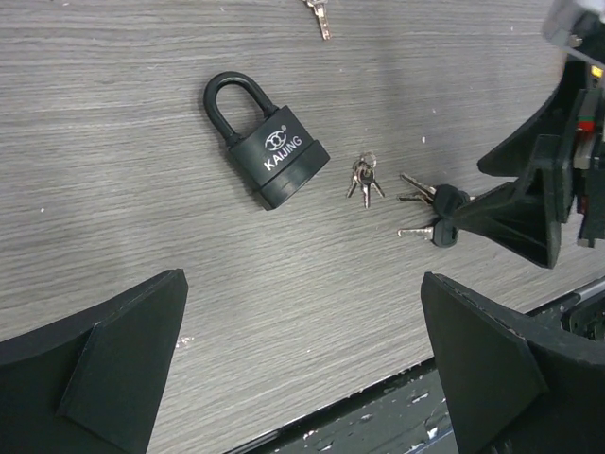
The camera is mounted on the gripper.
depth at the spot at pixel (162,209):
25.7 centimeters
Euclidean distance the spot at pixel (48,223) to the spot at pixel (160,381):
15.2 centimeters
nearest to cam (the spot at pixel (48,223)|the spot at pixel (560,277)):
The spot at pixel (48,223)
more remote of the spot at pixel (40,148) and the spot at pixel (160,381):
The spot at pixel (40,148)
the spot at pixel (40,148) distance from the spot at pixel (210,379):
17.3 centimeters
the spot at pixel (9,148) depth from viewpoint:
22.1 centimeters
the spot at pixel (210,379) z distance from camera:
27.1 centimeters
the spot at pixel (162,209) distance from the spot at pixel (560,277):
42.6 centimeters
